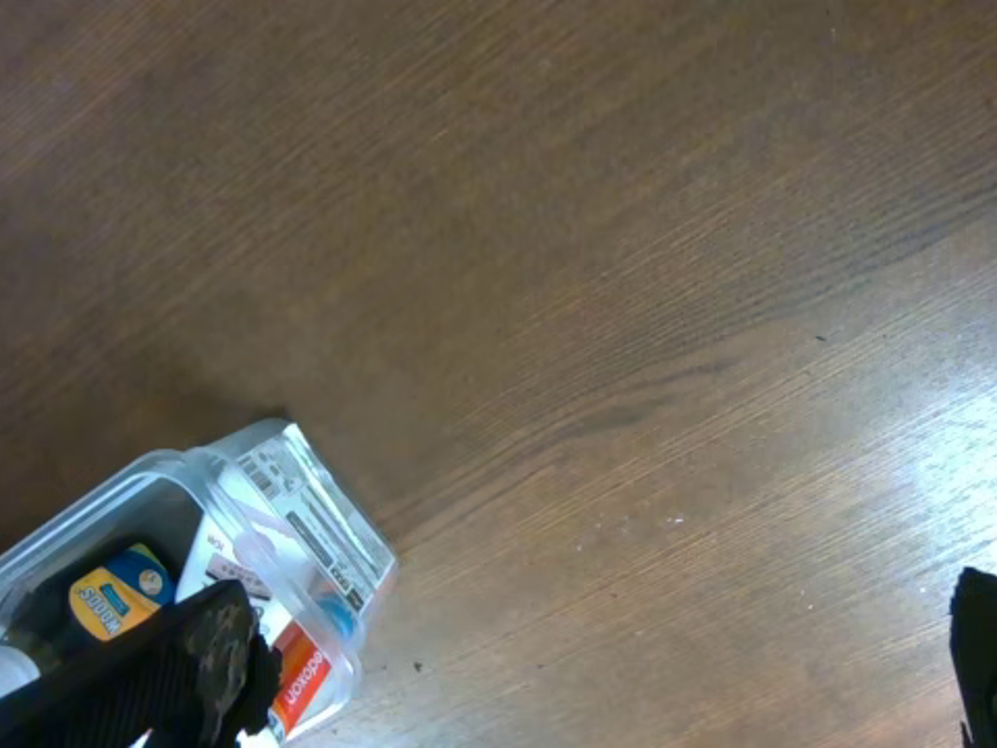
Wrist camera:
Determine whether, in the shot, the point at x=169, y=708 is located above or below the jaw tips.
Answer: below
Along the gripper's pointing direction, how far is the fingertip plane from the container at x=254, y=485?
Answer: 17.5 cm
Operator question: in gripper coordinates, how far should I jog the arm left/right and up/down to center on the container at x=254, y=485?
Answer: 14.3 cm to the left and 9.7 cm down
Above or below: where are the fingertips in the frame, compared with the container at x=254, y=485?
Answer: below
